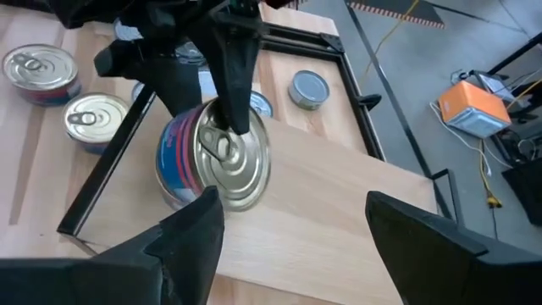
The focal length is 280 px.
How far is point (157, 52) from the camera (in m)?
0.214
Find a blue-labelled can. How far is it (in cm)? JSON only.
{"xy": [96, 110], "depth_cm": 39.0}
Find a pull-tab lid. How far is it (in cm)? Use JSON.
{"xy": [232, 159], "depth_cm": 19.6}
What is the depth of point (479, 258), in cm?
5.7
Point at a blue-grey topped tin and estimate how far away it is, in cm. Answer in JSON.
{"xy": [309, 88], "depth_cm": 58.3}
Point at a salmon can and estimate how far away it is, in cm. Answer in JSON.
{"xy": [40, 67], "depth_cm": 39.0}
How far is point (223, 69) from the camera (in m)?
0.178
